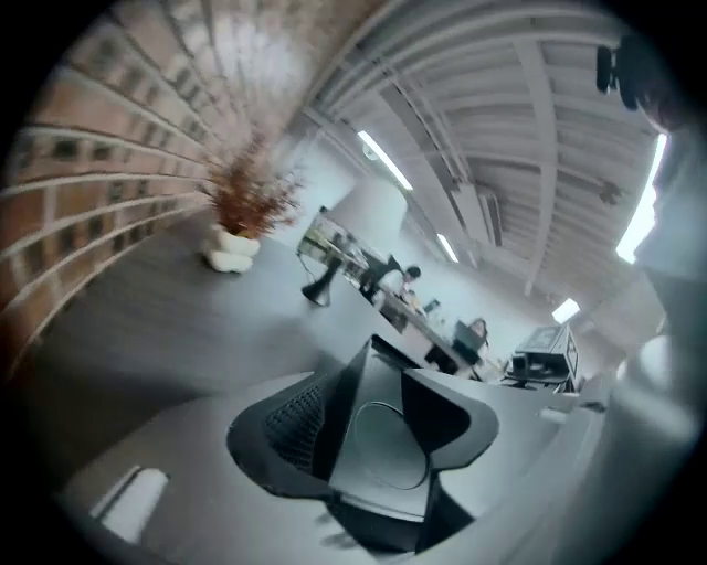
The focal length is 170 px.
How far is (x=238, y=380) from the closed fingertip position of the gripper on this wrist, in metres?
0.15

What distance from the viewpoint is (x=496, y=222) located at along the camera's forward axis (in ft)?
7.29

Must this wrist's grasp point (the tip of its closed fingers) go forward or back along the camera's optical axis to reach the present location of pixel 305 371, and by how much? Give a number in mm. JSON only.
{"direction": "forward", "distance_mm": 116}

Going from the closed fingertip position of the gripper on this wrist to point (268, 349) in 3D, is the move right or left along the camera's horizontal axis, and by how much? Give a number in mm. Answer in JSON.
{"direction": "left", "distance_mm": 136}

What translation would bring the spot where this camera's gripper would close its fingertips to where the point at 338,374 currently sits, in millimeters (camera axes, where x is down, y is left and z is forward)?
(101, 40, 152)

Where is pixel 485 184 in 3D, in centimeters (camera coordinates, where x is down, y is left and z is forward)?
(-150.6, -193.9, 193.9)

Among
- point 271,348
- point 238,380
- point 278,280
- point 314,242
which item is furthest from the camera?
point 314,242

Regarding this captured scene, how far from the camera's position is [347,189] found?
3192 millimetres

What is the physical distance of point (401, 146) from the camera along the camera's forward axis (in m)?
2.16

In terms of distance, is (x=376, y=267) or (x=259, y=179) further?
(x=376, y=267)

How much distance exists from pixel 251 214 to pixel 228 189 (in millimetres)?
60

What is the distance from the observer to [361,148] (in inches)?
100.95

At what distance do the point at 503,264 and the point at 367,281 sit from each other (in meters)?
3.53

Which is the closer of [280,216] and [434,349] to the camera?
[280,216]

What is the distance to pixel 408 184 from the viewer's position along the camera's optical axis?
2.59m

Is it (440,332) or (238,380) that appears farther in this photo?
(440,332)

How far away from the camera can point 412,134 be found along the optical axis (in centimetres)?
173.5

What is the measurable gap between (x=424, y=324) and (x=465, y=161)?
7.407ft

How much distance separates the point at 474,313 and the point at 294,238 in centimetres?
443.6

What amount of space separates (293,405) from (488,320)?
451.0 centimetres

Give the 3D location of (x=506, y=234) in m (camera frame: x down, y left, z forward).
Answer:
(-0.936, -2.810, 2.462)

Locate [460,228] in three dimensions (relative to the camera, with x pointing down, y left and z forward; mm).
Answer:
(-1214, -2259, 3243)

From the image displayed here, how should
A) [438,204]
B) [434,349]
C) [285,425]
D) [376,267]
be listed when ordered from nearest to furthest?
[285,425], [434,349], [376,267], [438,204]

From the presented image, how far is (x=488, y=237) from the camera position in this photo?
268.7 cm

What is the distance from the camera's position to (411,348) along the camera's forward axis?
2.023 ft

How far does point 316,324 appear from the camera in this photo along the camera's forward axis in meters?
0.36

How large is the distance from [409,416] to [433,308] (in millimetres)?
2052
